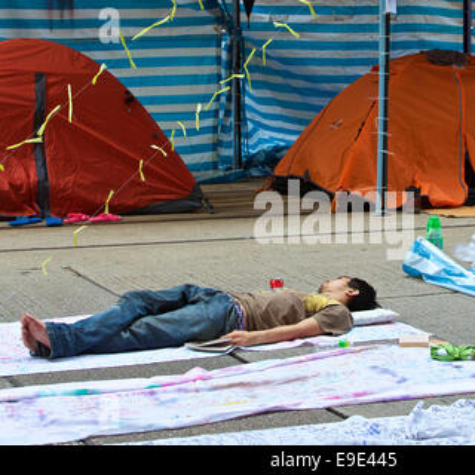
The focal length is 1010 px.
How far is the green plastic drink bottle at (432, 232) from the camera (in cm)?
657.4
